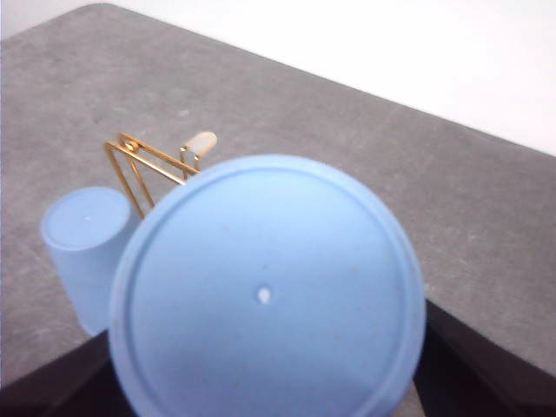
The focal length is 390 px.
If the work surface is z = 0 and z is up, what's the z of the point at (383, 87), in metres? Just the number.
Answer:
0.015
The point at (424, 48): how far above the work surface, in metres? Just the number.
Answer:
0.089
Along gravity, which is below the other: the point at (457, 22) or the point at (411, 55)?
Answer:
point at (411, 55)
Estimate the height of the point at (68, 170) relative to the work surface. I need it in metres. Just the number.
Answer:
0.000
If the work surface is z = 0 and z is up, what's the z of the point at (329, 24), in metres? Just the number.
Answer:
0.081
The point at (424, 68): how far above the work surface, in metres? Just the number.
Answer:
0.064
